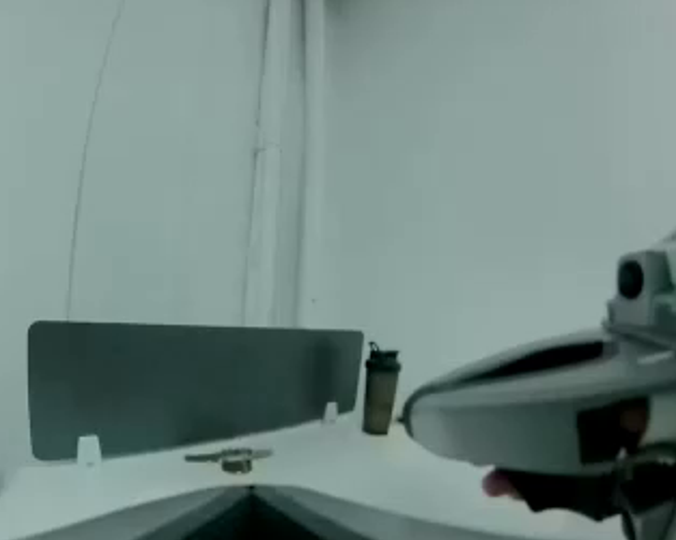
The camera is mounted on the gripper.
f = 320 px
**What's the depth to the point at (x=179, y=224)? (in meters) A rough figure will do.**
0.76 meters.

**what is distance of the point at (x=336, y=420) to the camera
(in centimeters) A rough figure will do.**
82 centimeters.

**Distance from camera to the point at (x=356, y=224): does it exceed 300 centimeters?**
Nope.

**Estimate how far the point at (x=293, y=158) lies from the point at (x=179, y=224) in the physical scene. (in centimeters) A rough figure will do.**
49 centimeters.

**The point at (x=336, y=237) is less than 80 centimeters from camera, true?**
Nope.

